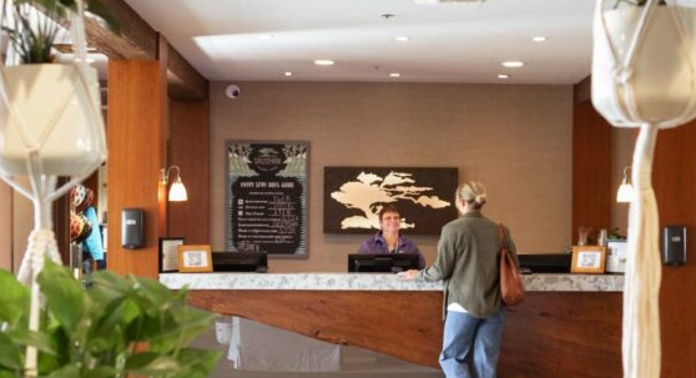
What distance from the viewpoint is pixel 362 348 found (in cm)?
727

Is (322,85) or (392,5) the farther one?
(322,85)

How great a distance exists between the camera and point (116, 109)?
8.01 meters

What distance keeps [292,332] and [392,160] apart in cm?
408

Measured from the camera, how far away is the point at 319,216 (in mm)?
11107

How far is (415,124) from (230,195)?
1959mm

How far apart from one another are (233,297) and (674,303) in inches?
118

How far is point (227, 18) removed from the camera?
296 inches

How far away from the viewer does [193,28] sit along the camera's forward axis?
7.92 meters

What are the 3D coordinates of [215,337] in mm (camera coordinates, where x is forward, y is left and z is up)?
(7145, 845, -945)

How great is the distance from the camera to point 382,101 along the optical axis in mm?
11097

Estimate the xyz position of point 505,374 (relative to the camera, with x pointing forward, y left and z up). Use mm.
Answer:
(7423, -1043, -1229)

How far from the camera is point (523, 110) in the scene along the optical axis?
11.1 m

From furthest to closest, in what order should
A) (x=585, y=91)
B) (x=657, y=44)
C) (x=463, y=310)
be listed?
(x=585, y=91)
(x=463, y=310)
(x=657, y=44)

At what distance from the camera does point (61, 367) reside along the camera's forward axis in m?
0.91

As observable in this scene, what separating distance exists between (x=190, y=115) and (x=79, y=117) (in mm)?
10112

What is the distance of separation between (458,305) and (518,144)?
4.43 meters

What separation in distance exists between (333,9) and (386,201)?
410 cm

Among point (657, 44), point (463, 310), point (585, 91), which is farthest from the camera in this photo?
point (585, 91)

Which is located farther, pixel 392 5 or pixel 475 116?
pixel 475 116

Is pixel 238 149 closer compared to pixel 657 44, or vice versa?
pixel 657 44

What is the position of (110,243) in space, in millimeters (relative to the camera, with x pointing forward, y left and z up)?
(7859, 1661, -384)

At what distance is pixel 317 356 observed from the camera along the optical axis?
7284 millimetres
